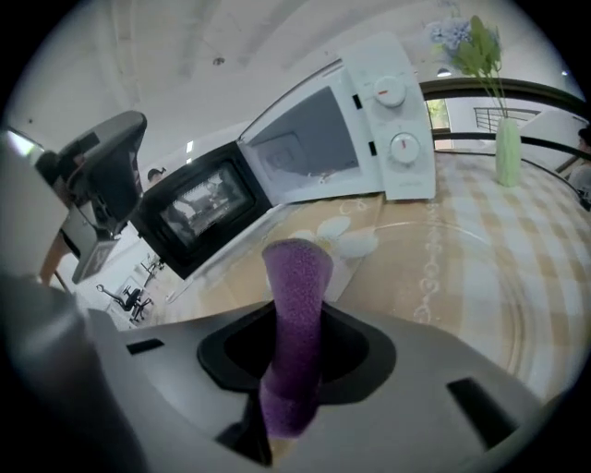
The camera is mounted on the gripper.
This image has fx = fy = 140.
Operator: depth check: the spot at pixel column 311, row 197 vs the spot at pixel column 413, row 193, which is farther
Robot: the spot at pixel column 311, row 197
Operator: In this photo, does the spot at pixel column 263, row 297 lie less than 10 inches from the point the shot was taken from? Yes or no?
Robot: yes
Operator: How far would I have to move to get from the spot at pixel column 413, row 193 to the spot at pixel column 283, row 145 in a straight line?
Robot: 18 inches
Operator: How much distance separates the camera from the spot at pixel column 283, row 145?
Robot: 19 inches
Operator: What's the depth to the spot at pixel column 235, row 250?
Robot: 13 inches
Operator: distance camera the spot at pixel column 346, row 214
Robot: 10 inches
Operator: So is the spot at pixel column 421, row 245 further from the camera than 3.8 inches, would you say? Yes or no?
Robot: yes
